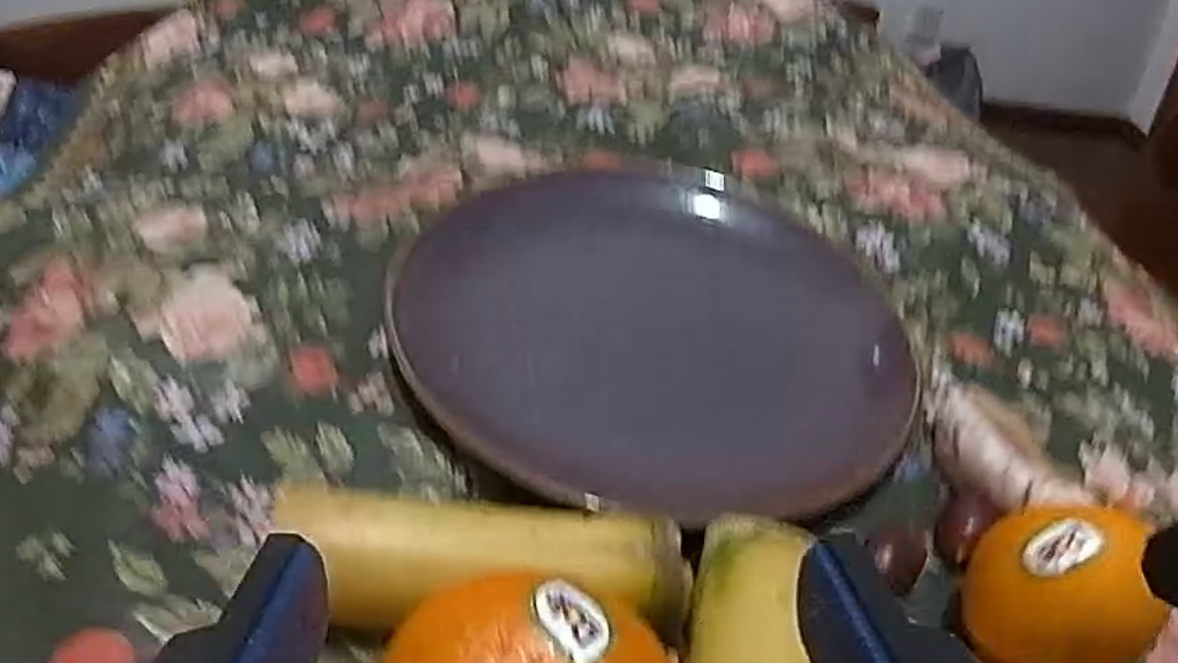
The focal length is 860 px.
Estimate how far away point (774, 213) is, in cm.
36.6
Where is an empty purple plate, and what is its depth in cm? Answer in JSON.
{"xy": [656, 345], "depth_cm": 31.2}
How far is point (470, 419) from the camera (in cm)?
25.9
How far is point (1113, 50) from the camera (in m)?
1.88
